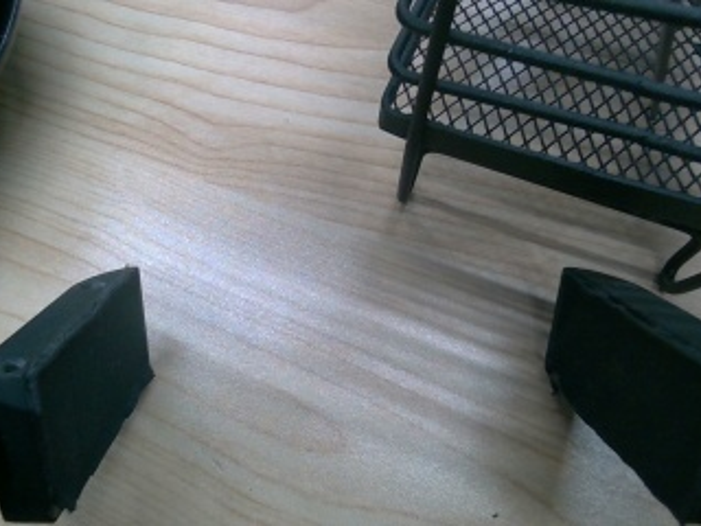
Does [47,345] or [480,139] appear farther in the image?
[480,139]

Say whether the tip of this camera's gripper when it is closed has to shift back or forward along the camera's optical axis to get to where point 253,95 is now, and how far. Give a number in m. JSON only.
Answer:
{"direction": "forward", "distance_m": 0.022}

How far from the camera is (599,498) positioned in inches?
3.65

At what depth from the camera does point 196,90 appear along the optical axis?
0.135 m

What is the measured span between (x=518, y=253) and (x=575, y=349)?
3.7 centimetres

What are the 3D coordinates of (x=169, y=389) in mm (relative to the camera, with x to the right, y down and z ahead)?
(-37, 26, 95)

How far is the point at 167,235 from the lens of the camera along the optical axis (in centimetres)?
11.2

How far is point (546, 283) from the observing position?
114mm

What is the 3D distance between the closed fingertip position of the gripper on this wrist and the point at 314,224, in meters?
0.018

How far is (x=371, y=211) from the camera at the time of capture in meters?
0.119

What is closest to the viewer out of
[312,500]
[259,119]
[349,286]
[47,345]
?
[47,345]

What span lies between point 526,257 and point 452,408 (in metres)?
0.041

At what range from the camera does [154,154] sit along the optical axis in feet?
0.402

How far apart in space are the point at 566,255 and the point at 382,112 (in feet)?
0.189

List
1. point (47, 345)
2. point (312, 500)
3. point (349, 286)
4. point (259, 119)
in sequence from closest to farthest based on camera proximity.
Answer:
point (47, 345) < point (312, 500) < point (349, 286) < point (259, 119)

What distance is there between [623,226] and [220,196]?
0.328 feet

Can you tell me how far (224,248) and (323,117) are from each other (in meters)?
0.049

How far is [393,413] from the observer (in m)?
0.097

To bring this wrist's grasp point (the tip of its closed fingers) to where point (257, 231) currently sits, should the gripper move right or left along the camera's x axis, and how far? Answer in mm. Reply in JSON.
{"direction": "left", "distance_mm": 21}

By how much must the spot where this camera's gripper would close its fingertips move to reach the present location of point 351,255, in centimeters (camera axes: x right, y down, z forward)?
(0.2, -0.8, 0.0)

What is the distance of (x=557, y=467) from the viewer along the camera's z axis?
95 mm

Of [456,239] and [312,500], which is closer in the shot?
[312,500]

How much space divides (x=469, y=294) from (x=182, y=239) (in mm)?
68

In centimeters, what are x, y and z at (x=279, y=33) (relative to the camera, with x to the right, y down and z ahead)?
(-2.3, -7.2, 14.8)

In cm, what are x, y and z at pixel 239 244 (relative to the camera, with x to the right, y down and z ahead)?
(-2.7, -0.4, 11.2)

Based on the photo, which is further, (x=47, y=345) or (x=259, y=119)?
(x=259, y=119)

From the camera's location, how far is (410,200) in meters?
0.122
